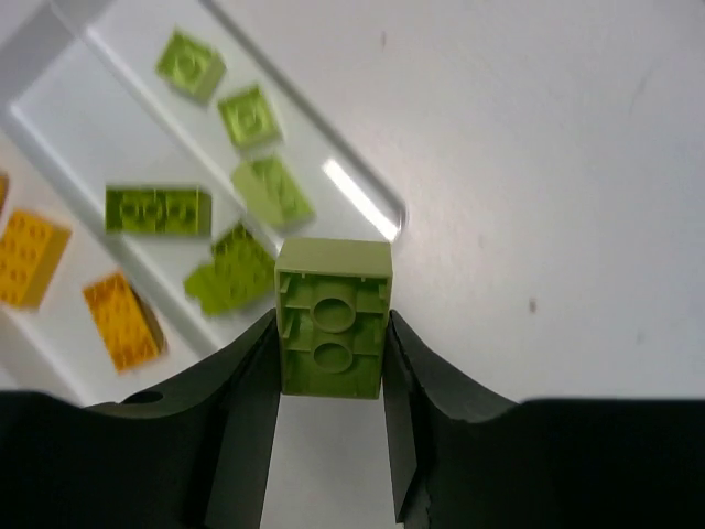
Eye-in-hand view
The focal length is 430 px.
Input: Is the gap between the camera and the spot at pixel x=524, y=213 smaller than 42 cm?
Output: Yes
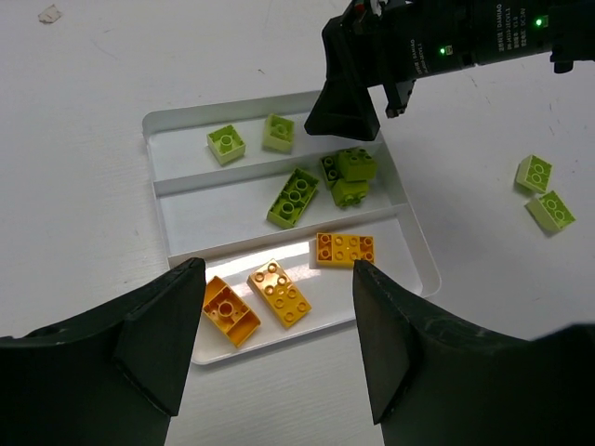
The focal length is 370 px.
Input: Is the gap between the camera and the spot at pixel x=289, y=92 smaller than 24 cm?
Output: No
